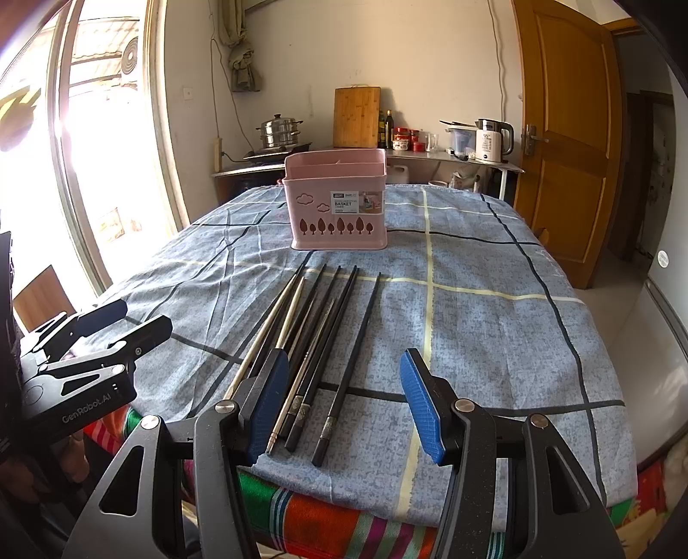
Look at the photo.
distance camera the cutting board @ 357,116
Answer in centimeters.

I'd estimate 146 cm.

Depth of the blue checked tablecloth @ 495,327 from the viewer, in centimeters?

About 24 cm.

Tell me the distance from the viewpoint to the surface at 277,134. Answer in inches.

Approximately 55 in.

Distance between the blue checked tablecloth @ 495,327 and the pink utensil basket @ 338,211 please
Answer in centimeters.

About 25 cm, straight-line.

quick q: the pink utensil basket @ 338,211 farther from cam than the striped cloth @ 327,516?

yes

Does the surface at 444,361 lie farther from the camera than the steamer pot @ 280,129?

no

